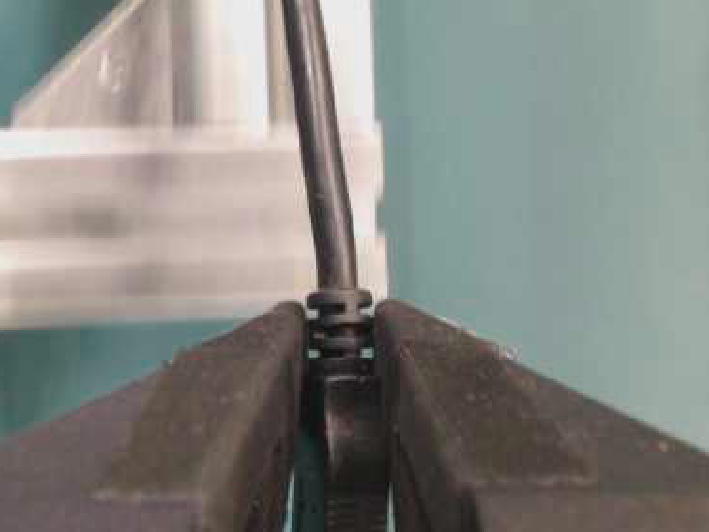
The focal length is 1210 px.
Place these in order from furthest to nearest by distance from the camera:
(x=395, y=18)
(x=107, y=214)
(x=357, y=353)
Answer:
(x=395, y=18), (x=107, y=214), (x=357, y=353)

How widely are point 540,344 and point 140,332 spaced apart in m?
0.076

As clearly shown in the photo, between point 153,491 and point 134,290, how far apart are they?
0.386ft

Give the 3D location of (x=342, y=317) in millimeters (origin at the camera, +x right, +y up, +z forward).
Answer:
(-2, -7, 157)

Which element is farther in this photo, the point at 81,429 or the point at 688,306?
the point at 688,306

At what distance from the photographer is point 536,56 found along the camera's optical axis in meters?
0.234

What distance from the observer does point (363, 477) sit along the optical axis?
0.495 feet

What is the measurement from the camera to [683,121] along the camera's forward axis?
9.40 inches

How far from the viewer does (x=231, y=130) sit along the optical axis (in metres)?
0.200

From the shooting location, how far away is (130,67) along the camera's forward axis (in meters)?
0.201

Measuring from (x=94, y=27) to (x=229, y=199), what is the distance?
0.157 feet

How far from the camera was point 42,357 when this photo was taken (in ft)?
0.726

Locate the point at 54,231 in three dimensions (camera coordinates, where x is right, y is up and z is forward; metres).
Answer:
(-0.049, 0.006, 0.197)

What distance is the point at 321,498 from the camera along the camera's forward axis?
15.2cm

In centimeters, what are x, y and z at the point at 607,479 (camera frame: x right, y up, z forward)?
(1.7, -1.5, 8.3)

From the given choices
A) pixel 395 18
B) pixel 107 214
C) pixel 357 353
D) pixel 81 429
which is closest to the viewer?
pixel 81 429

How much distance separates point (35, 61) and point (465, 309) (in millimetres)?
93

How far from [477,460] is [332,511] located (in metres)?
0.067

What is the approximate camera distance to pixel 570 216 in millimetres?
236

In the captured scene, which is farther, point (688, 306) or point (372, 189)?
point (688, 306)

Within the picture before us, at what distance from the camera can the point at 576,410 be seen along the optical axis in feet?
0.326

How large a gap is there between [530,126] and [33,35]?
0.310ft
